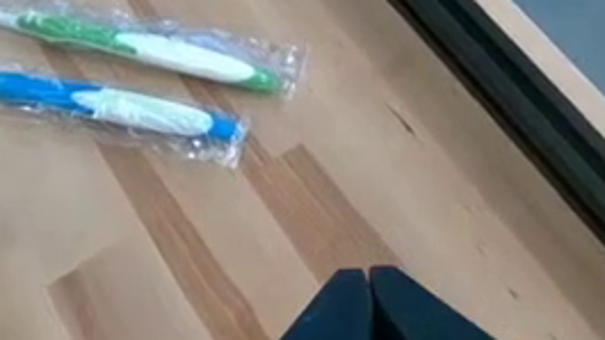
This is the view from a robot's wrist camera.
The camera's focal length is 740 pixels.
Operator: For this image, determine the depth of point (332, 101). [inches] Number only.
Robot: 12.1
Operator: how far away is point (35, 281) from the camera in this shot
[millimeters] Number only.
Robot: 283
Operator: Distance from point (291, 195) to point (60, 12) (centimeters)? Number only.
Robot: 13.5
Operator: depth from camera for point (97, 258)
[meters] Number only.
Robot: 0.285
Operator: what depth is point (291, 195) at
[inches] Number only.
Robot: 11.5
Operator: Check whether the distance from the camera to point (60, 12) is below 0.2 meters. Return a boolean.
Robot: False
